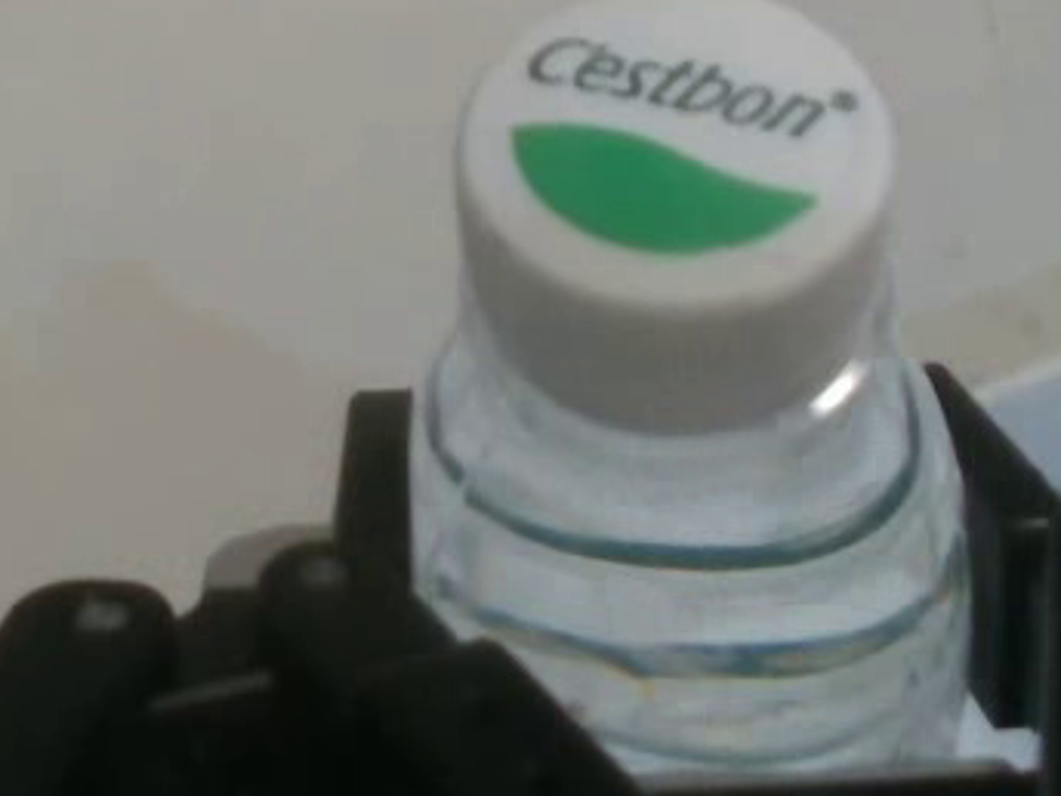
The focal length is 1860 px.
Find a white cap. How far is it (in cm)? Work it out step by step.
Location: (673, 152)
Endpoints: (461, 208), (886, 208)
Size in the image = 886 − 461 = 425 px
Real size ≈ 3.1 cm
Depth = focal length × real size / size in the image = 1860 × 3.1 / 425 = 13.6 cm
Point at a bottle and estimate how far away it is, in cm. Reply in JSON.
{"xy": [689, 476], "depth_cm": 14.8}
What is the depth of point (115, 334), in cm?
47.2
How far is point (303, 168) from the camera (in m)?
0.51
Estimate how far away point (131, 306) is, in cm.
47.7
